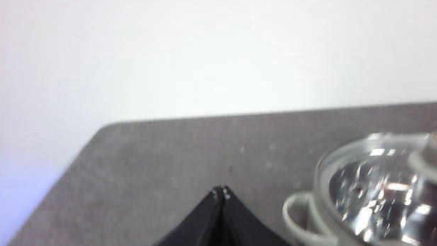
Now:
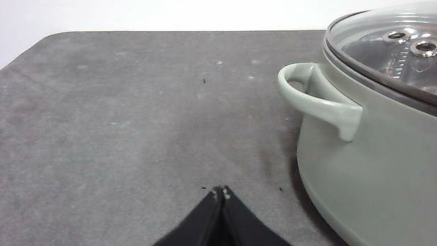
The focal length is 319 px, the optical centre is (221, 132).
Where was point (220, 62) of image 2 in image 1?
[243, 149]
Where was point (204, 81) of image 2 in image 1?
[230, 170]
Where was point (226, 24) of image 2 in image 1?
[247, 108]
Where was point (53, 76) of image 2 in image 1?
[111, 170]
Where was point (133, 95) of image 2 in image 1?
[175, 187]
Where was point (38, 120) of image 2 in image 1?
[105, 215]
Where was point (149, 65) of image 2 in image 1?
[185, 156]
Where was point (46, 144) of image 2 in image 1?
[114, 238]
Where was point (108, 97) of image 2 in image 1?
[156, 190]
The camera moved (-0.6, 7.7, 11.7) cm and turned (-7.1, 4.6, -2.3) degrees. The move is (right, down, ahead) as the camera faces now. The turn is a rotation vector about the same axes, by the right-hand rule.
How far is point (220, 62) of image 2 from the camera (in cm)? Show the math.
Same point in image 1: (243, 149)
Lens distortion: small
With the camera's turn undone = (243, 149) rotated by (7.1, -4.6, 2.3) degrees = (217, 110)
Disparity in y = 110 - 62 = 48 px
Pixels from centre = 110 - 132 = -22 px
Depth = (focal length * move down - pixels from centre * move ahead) / disparity = (319 * 7.7 - (-22) * 11.7) / 48 = (2456.3 - (-257.4)) / 48 = 2713.7 / 48 = 56.5 cm
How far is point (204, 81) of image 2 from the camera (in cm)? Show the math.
Same point in image 1: (230, 170)
Lens distortion: small
With the camera's turn undone = (230, 170) rotated by (7.1, -4.6, 2.3) degrees = (204, 130)
Disparity in y = 130 - 81 = 49 px
Pixels from centre = 130 - 132 = -2 px
Depth = (focal length * move down - pixels from centre * move ahead) / disparity = (319 * 7.7 - (-2) * 11.7) / 49 = (2456.3 - (-23.4)) / 49 = 2479.7 / 49 = 50.6 cm
